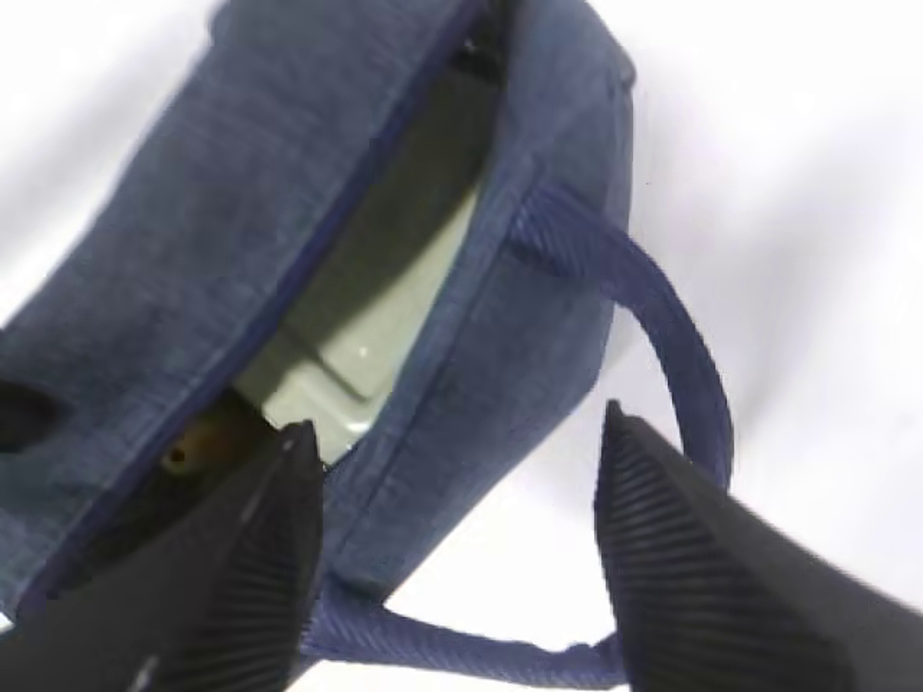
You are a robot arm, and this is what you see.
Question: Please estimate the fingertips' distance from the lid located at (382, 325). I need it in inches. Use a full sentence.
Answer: The Euclidean distance from the gripper fingertips to the lid located at (382, 325) is 4.6 inches.

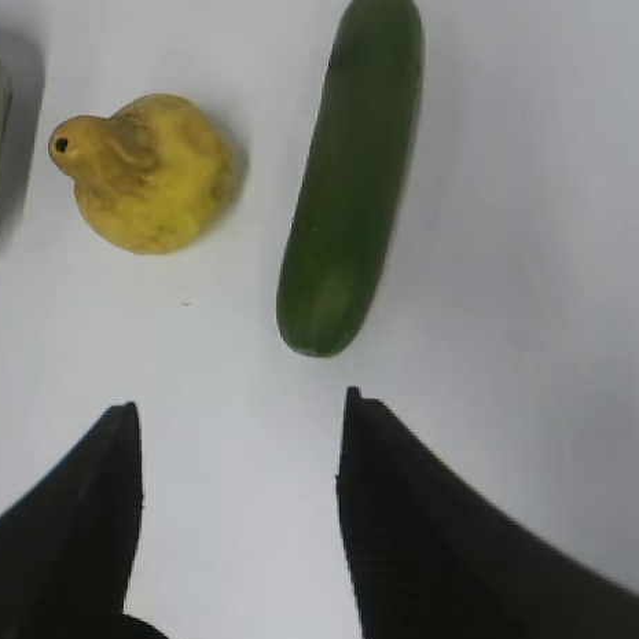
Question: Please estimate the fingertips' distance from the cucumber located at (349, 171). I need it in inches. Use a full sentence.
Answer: The Euclidean distance from the gripper fingertips to the cucumber located at (349, 171) is 7.5 inches.

